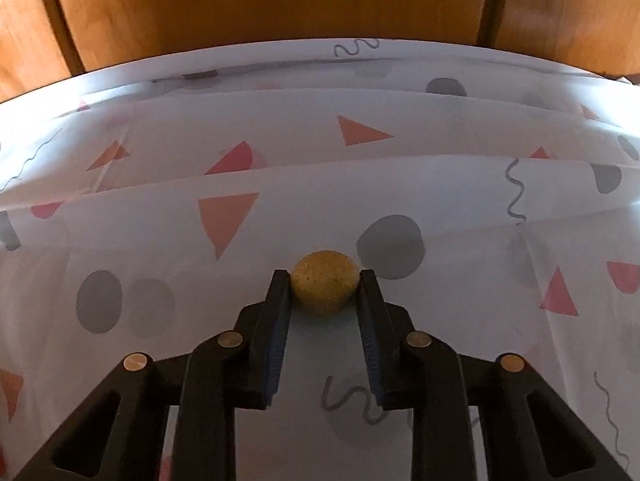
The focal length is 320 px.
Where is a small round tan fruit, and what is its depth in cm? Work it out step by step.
Position in the image: (325, 277)
Edge pixels: (301, 303), (347, 257)
Apparent span = √((347 - 301)² + (303 - 257)²) = 65 px
Physical span ≈ 2.4 cm
Distance from the camera = focal length · physical span / apparent span = 320 · 2.4 / 65 = 11.8 cm
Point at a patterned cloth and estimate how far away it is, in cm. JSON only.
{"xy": [528, 203], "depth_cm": 13.2}
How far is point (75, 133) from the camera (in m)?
0.187
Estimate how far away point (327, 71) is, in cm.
21.4
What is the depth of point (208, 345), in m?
0.074
